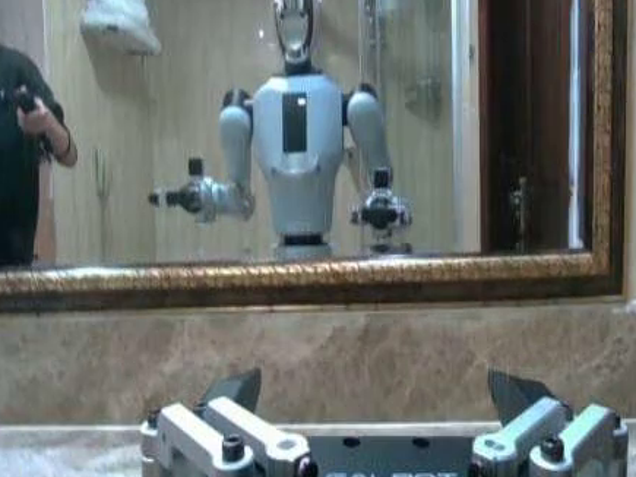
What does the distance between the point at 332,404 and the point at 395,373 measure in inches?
3.73

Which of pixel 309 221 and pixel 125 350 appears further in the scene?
pixel 309 221

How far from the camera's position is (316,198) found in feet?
4.91

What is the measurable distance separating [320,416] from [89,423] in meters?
0.34

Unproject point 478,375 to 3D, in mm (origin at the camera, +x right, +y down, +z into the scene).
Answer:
(223, 143, 649)

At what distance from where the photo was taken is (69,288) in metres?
0.70

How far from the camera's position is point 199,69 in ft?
10.12

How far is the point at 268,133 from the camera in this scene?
1468 millimetres

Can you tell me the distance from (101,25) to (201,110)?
73.7 centimetres

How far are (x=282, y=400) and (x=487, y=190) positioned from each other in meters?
1.24

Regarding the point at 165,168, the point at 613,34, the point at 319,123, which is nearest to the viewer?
the point at 613,34

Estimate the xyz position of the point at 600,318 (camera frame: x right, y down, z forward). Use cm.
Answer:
(38.5, 8.2, 62.5)

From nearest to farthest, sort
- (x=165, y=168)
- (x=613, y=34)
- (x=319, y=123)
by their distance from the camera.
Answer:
(x=613, y=34)
(x=319, y=123)
(x=165, y=168)

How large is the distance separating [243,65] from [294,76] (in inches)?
65.83

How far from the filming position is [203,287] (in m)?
0.68

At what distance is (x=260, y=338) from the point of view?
2.244ft

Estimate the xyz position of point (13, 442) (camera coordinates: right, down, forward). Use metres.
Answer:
(-0.424, 0.214, 0.695)

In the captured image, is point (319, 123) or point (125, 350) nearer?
point (125, 350)

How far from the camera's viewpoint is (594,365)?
0.63m

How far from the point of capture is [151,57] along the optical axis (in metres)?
3.08

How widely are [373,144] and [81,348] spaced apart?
0.97m

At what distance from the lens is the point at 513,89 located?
1.65 metres
